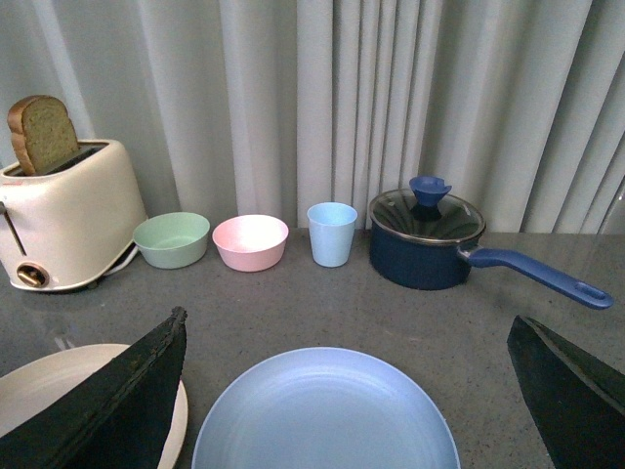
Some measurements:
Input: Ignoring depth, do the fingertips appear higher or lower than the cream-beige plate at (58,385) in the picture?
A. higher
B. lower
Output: A.
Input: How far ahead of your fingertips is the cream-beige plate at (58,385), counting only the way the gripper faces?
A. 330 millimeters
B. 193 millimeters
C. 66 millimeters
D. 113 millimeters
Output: B.
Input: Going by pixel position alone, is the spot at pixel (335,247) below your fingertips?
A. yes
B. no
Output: B.
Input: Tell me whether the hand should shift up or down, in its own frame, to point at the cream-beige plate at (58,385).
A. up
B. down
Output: B.
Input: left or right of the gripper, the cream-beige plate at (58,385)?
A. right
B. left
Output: B.
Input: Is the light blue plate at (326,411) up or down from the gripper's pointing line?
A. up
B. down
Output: B.
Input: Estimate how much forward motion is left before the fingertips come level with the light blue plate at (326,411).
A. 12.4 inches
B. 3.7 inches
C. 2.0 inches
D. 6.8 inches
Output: D.
